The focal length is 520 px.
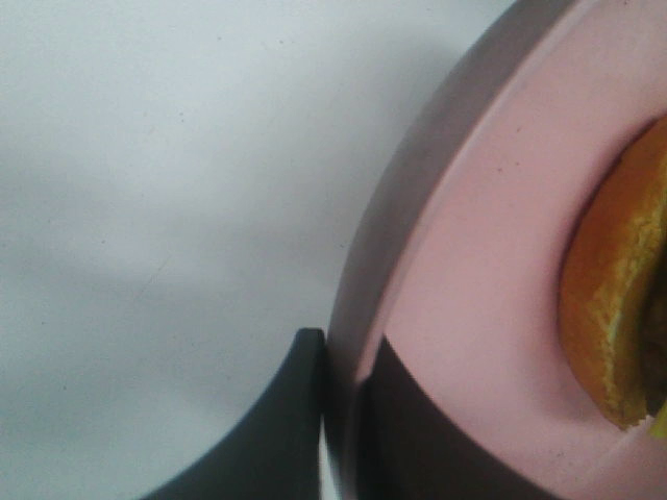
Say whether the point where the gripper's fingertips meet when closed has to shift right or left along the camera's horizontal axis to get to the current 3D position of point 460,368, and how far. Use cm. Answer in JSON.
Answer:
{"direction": "right", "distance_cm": 3.2}

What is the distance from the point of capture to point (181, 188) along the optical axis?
197 millimetres

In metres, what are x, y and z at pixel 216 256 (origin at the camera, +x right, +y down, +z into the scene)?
(-0.048, 0.011, 0.214)

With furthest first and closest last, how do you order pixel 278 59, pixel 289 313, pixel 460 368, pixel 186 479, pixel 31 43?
pixel 289 313
pixel 278 59
pixel 31 43
pixel 460 368
pixel 186 479

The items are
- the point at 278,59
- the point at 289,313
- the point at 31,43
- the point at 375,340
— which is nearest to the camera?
the point at 375,340

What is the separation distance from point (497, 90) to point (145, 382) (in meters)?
0.192

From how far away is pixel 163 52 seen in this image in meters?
0.180

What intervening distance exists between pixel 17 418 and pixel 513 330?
178mm

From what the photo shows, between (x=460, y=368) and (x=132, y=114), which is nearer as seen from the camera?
(x=460, y=368)

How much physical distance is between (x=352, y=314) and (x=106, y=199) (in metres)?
0.127

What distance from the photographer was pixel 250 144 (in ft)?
0.675

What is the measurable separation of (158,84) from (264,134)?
0.143 feet

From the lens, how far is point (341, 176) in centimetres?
23.3

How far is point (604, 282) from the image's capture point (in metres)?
0.137

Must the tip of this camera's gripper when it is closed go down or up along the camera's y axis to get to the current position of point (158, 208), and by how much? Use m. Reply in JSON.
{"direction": "up", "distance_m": 0.039}

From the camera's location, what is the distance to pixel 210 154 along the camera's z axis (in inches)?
7.81

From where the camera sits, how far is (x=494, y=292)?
0.134m

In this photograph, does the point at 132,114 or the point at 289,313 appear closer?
the point at 132,114

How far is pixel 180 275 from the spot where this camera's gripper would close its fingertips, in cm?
10.8

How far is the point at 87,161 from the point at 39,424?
103mm

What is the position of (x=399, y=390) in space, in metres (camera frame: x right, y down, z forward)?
(0.011, 0.027, 0.087)

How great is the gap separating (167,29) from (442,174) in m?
0.137

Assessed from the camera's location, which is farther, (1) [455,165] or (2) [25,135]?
(2) [25,135]

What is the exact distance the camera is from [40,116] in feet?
0.547

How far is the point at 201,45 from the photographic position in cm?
18.5

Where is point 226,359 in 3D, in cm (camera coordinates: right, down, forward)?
(-4.8, 5.8, 23.3)

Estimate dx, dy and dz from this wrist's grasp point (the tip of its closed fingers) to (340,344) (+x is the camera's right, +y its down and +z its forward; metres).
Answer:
(0.001, -0.010, -0.024)
